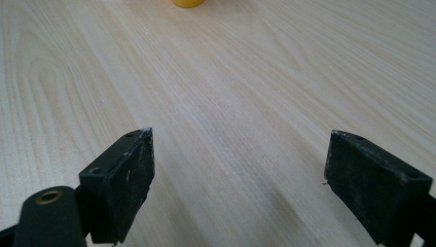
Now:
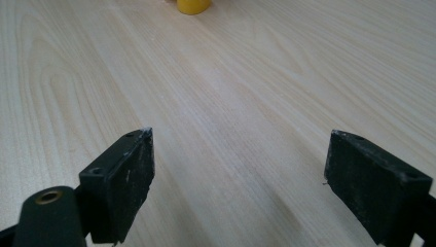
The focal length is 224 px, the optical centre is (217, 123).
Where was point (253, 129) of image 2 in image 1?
[250, 126]
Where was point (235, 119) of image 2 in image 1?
[232, 116]
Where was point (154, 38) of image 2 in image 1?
[148, 32]
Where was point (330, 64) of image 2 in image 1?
[328, 60]
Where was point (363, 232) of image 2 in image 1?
[360, 230]
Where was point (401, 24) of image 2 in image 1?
[399, 19]
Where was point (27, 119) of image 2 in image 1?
[14, 116]
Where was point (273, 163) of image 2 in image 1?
[269, 161]
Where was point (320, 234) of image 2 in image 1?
[317, 233]
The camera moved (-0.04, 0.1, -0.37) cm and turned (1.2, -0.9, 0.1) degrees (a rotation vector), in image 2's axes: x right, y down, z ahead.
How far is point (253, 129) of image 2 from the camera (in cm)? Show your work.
Same point in image 1: (250, 126)
Lens distortion: small
Corrected for the turn = (250, 126) rotated by (-1.2, 0.9, -0.1) degrees = (254, 131)
Disparity in y = 131 - 129 = 2 px, too small to triangulate
Depth ≈ 15.0 cm
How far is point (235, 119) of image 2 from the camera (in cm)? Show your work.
Same point in image 1: (232, 116)
Lens distortion: small
Corrected for the turn = (232, 116) rotated by (-1.2, 0.9, -0.1) degrees = (236, 121)
Disparity in y = 121 - 119 = 2 px, too small to triangulate
Depth ≈ 15.4 cm
